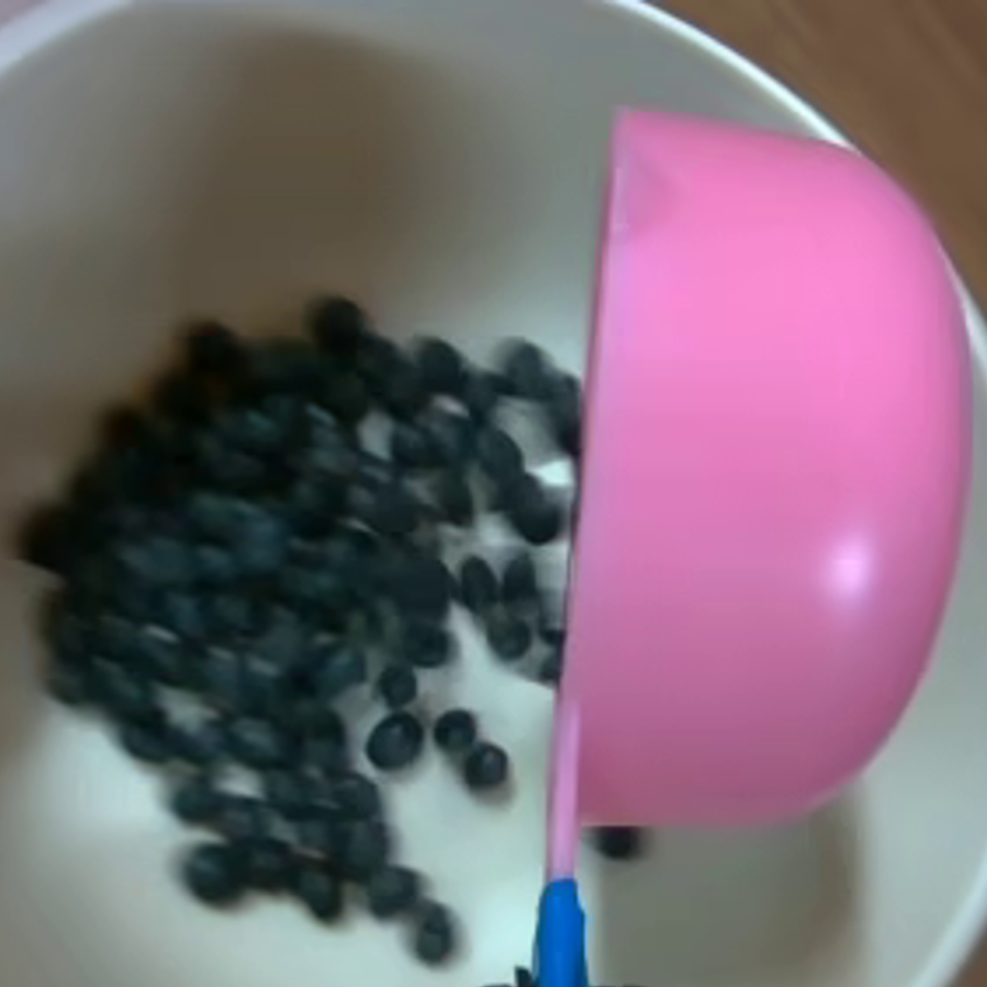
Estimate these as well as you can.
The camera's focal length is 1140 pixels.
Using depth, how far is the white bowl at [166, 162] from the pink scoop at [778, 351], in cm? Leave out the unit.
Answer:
11.3
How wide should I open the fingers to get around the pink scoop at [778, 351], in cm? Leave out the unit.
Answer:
3.1
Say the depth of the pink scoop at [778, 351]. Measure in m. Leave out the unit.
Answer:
0.091
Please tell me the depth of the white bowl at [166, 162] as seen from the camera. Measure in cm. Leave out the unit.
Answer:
16.3
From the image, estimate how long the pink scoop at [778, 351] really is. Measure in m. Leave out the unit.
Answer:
0.061
